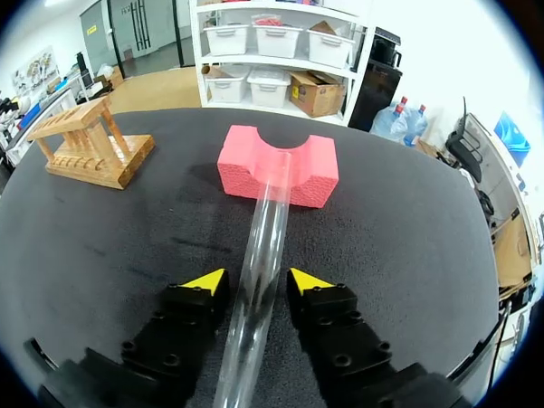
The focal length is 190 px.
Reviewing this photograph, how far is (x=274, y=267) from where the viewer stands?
102 millimetres

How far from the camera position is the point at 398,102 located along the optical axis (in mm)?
1239

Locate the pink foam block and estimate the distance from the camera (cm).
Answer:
(244, 173), 12.7 cm

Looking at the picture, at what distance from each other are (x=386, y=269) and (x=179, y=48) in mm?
3748

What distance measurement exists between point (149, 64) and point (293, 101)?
3216 mm

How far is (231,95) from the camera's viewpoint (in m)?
1.27

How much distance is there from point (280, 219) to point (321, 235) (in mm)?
42

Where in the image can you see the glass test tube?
(265, 217)

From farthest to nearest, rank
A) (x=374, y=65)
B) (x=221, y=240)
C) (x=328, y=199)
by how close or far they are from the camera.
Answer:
(x=374, y=65), (x=328, y=199), (x=221, y=240)

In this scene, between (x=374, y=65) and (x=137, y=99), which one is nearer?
(x=374, y=65)

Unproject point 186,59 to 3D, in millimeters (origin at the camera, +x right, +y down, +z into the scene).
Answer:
(-1438, -2512, 2353)

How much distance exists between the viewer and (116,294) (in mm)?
95

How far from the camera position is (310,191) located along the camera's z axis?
5.22 inches

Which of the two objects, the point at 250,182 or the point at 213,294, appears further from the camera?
the point at 250,182

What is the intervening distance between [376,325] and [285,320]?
0.07 metres

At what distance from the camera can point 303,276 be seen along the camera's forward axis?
0.10 metres

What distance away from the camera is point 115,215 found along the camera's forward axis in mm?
129

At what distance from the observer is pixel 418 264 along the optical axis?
12.8 cm

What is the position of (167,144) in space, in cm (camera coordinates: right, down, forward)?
(-11.4, -6.6, 18.2)
